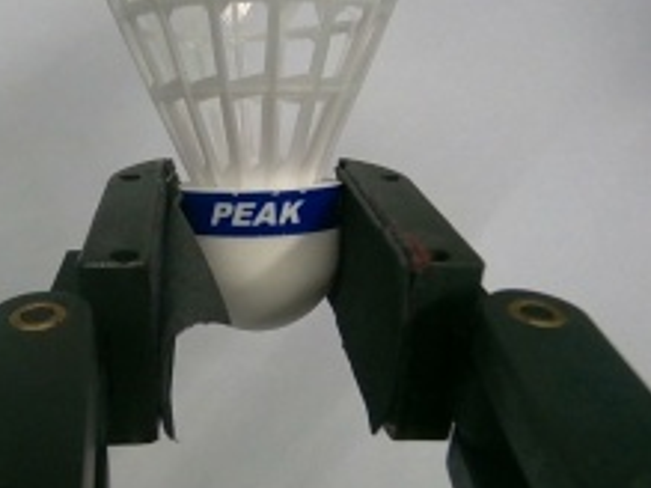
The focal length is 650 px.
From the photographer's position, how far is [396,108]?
21.8 centimetres

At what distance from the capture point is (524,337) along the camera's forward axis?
0.076 metres

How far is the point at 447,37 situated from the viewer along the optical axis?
23.2cm

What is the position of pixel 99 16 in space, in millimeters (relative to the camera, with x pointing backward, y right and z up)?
(-193, -70, 71)

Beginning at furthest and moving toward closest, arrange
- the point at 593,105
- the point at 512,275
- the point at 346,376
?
the point at 593,105 > the point at 512,275 > the point at 346,376

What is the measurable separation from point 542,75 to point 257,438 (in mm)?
159

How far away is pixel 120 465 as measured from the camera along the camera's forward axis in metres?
0.160

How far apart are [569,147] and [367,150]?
7.3 centimetres

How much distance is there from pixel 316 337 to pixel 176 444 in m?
0.050

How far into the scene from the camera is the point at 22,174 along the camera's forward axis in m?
0.172

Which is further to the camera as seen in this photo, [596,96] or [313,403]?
[596,96]

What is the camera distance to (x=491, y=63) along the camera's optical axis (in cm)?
23.5

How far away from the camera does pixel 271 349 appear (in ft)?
0.598

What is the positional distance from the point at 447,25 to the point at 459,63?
0.049 ft

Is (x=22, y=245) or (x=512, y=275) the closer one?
(x=22, y=245)

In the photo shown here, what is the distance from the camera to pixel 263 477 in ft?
0.563

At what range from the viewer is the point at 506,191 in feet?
0.728

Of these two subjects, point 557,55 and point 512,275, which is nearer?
point 512,275

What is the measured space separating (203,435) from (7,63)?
0.401 feet

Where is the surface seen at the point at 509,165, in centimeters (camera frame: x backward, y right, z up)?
(-22.5, 5.9, 2.6)

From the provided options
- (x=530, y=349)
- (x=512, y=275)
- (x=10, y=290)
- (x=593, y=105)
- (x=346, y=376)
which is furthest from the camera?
(x=593, y=105)

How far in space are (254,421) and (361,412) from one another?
0.031 meters

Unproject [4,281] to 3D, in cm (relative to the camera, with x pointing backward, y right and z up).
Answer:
(-16.3, -8.7, -1.0)
